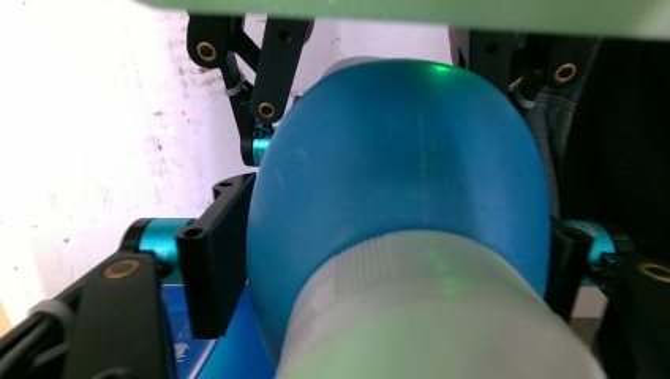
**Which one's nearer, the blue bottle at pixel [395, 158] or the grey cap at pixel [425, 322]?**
For the blue bottle at pixel [395, 158] versus the grey cap at pixel [425, 322], closer to the camera is the grey cap.

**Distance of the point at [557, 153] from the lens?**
The z-distance from the camera to the point at [557, 153] is 390 mm.

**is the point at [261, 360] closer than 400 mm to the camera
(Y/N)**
Y.

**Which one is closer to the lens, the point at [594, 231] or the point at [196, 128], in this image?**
Of the point at [594, 231] and the point at [196, 128], the lower depth value goes to the point at [594, 231].

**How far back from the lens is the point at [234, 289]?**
The estimated depth of the point at [234, 289] from the camera is 104 mm.

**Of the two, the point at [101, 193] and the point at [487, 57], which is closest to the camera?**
Between the point at [487, 57] and the point at [101, 193], the nearer to the camera turns out to be the point at [487, 57].

